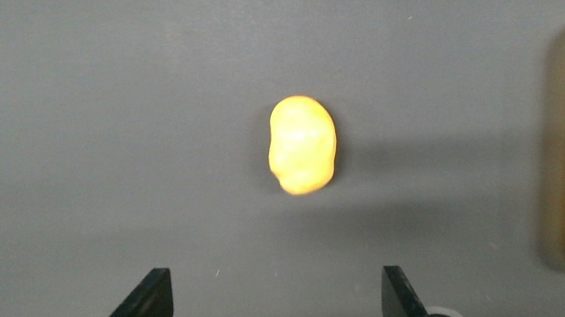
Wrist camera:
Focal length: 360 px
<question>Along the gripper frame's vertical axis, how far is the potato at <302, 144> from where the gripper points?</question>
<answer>5.7 cm up.</answer>
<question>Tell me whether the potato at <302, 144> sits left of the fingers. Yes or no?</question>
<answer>No.</answer>
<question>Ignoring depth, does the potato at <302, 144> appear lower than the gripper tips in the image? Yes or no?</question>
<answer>No.</answer>
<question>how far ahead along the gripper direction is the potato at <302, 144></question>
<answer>17.2 cm.</answer>
